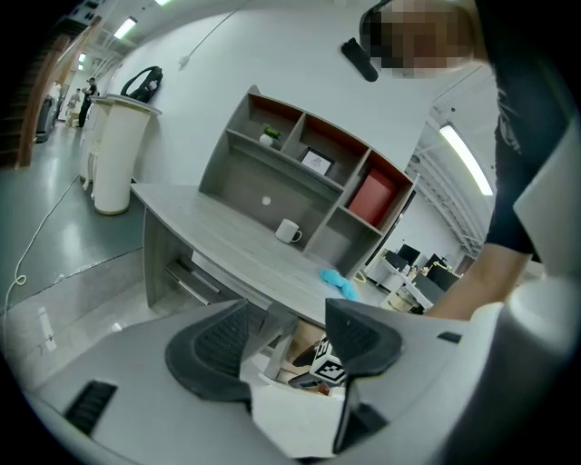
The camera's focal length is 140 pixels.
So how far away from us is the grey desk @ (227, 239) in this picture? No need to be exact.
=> About 41 centimetres.
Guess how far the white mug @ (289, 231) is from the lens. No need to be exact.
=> Roughly 63 centimetres from the viewpoint.
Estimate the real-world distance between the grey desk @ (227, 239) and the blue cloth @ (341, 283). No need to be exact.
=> Approximately 44 centimetres.
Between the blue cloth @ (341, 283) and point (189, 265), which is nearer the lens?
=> The blue cloth @ (341, 283) is nearer.
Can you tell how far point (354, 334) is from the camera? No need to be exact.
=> It's roughly 6 centimetres from the lens.
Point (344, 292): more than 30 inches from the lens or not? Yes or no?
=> No
